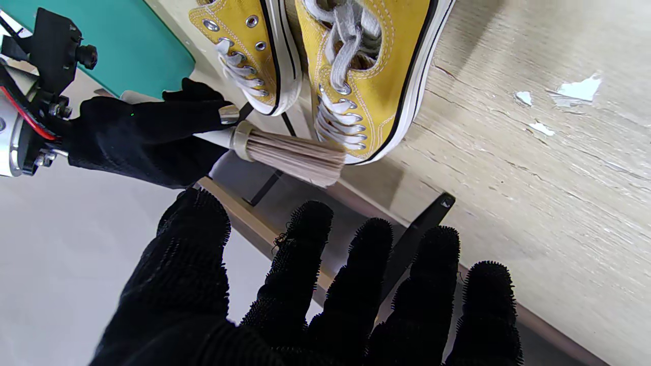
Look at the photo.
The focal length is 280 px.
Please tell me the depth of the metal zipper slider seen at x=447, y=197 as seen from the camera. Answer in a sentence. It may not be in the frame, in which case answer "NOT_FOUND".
NOT_FOUND
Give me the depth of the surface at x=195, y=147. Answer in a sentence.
I'd estimate 22.4 centimetres.
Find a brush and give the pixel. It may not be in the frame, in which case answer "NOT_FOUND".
x=284, y=154
